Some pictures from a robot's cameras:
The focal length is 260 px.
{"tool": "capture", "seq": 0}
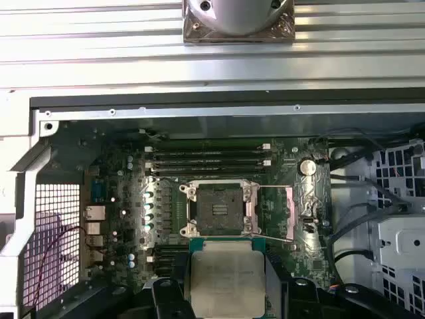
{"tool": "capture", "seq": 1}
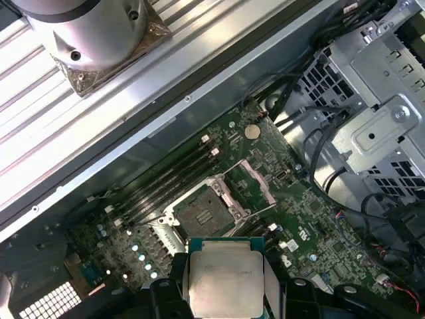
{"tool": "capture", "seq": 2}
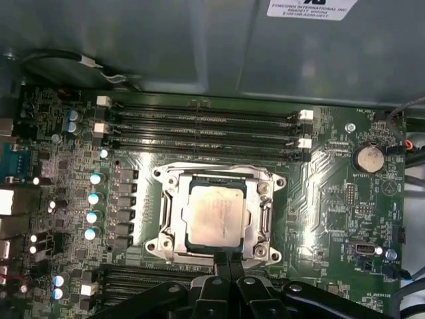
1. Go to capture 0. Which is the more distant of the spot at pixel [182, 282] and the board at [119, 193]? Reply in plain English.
Between the spot at pixel [182, 282] and the board at [119, 193], the object deeper in the scene is the board at [119, 193].
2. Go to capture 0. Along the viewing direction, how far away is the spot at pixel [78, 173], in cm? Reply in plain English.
The estimated depth of the spot at pixel [78, 173] from the camera is 30.1 centimeters.
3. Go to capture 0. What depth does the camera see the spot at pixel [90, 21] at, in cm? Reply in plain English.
The range from the camera to the spot at pixel [90, 21] is 37.8 centimeters.
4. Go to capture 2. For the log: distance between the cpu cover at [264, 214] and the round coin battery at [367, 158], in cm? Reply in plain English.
The distance separating the cpu cover at [264, 214] and the round coin battery at [367, 158] is roughly 8.8 centimeters.
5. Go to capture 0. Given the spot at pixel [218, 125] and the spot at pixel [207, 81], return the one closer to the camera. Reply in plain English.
Between the spot at pixel [218, 125] and the spot at pixel [207, 81], the lens is nearest to the spot at pixel [218, 125].
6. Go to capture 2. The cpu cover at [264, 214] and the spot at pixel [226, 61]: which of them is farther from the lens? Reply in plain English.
Looking at the cpu cover at [264, 214] and the spot at pixel [226, 61], the one further back is the cpu cover at [264, 214].
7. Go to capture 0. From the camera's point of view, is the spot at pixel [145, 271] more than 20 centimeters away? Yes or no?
Yes.
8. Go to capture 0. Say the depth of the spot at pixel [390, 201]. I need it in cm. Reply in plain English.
In camera coordinates, the spot at pixel [390, 201] has a depth of 31.0 centimeters.
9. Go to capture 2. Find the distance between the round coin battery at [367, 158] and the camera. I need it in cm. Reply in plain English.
The depth at the round coin battery at [367, 158] is 19.6 centimeters.
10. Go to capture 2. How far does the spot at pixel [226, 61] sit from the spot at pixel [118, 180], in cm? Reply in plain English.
Straight-line distance, the spot at pixel [118, 180] to the spot at pixel [226, 61]: 11.9 centimeters.
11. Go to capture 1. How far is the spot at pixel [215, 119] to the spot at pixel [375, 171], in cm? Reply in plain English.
The vector from the spot at pixel [215, 119] to the spot at pixel [375, 171] has a length of 21.0 centimeters.
